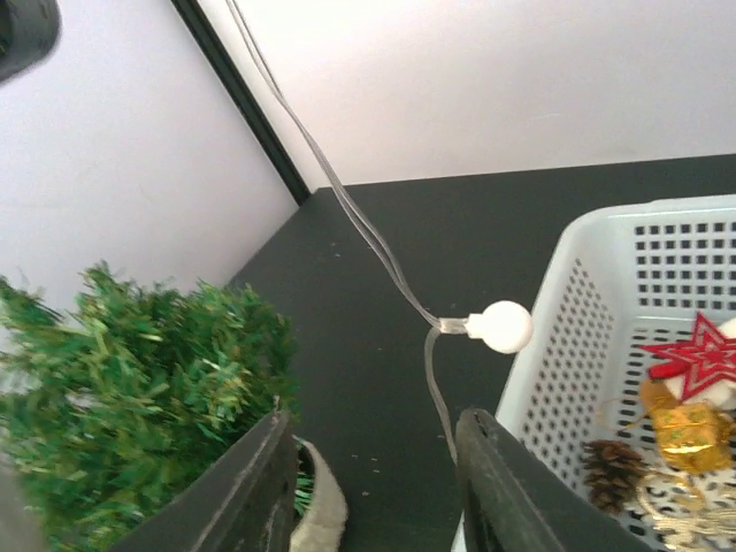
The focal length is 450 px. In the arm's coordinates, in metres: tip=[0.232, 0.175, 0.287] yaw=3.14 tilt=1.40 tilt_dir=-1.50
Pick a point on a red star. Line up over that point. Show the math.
Red star: at (704, 359)
Spot straight below the gripper: below the image
Offset right in the image: about 0.157 m
Offset up in the image: about 0.173 m
Image right, in the arm's axes = (cos(yaw), sin(yaw)) = (cos(3.14), sin(3.14)) = (-1.000, 0.002)
Image up, in the arm's axes = (-sin(yaw), cos(yaw)) = (-0.002, -1.000)
Move = offset right * image right + offset up * image up = 0.157 * (-1.000, 0.002) + 0.173 * (-0.002, -1.000) = (-0.157, -0.173) m
Goal = tip + move = (0.232, 0.175) + (-0.157, -0.173) = (0.075, 0.002) m
Distance to move = sqrt((-0.157)^2 + (-0.173)^2) = 0.234 m
Lined up to begin with (within 0.02 m)? 0.234 >= 0.02, so no
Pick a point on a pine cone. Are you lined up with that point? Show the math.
Pine cone: at (614, 468)
Spot straight below the gripper: below the image
Offset right in the image: about 0.067 m
Offset up in the image: about 0.106 m
Image right, in the arm's axes = (cos(yaw), sin(yaw)) = (cos(3.14), sin(3.14)) = (-1.000, 0.002)
Image up, in the arm's axes = (-sin(yaw), cos(yaw)) = (-0.002, -1.000)
Move = offset right * image right + offset up * image up = 0.067 * (-1.000, 0.002) + 0.106 * (-0.002, -1.000) = (-0.067, -0.106) m
Goal = tip + move = (0.232, 0.175) + (-0.067, -0.106) = (0.165, 0.069) m
Distance to move = sqrt((-0.067)^2 + (-0.106)^2) = 0.125 m
Lined up (within 0.02 m)? 0.125 >= 0.02, so no
